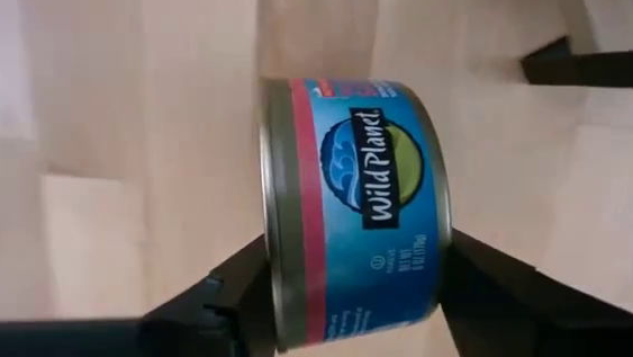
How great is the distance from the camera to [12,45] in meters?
0.15

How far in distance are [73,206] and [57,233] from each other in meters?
0.02

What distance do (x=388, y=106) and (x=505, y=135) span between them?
3.62 inches

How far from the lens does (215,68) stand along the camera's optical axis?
15.0 centimetres

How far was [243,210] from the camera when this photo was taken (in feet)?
0.55

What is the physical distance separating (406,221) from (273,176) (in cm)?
3.1

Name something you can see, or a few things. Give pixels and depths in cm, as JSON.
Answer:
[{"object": "tin", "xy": [355, 204], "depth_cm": 7.9}]

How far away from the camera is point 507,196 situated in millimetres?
165

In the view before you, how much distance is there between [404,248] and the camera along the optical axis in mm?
82

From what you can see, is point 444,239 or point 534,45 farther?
point 534,45

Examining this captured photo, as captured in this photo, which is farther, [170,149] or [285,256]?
[170,149]

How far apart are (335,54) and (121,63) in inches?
3.43

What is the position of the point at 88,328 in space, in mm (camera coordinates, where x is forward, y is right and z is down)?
(36, -22, 15)

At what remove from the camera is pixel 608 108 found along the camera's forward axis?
154mm

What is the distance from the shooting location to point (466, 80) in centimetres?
15.1

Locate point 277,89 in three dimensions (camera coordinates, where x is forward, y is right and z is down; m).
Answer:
(0.090, -0.010, -0.022)

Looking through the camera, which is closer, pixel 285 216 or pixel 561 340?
pixel 561 340

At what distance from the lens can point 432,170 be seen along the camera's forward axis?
87 mm
